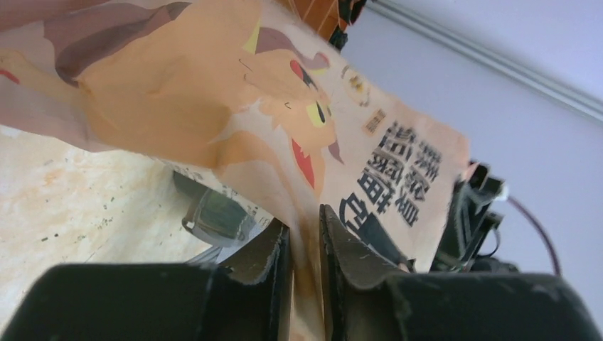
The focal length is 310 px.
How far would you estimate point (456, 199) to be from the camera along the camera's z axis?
0.876ft

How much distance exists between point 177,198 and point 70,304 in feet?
1.443

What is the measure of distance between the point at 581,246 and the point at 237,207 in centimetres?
82.9

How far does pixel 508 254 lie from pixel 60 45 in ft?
2.939

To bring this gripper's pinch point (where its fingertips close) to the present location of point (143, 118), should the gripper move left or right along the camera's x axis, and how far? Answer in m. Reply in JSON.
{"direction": "left", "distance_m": 0.075}

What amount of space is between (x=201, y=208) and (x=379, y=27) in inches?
26.16

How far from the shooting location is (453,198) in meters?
0.266

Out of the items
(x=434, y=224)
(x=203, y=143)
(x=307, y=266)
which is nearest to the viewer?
(x=307, y=266)

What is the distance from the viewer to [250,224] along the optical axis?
1.256ft

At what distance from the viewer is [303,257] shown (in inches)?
4.42

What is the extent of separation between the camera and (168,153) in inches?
5.54

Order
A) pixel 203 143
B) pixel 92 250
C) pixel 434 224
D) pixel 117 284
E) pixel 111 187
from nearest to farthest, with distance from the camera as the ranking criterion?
pixel 117 284, pixel 203 143, pixel 434 224, pixel 111 187, pixel 92 250

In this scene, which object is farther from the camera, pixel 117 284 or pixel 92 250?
pixel 92 250

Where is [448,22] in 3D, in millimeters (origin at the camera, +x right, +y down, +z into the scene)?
(330, -345, 708)

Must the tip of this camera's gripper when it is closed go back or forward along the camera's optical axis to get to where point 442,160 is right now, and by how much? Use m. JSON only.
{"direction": "forward", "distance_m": 0.121}

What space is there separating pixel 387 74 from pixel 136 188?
0.651m

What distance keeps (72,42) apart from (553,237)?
0.945m

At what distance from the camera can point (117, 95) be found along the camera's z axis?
0.460 ft

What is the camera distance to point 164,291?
1.37 inches

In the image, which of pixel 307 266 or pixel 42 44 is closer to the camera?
pixel 307 266

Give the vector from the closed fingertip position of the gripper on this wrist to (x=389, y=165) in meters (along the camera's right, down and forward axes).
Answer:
(0.063, -0.023, 0.086)

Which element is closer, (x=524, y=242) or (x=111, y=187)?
(x=111, y=187)

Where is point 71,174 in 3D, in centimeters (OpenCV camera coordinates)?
(-18.9, 0.3, 24.4)

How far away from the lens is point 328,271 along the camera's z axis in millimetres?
92

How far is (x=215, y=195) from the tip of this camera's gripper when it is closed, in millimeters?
241

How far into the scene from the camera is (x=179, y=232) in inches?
20.19

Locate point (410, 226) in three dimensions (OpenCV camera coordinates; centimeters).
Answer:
(7.4, 4.0, 21.9)
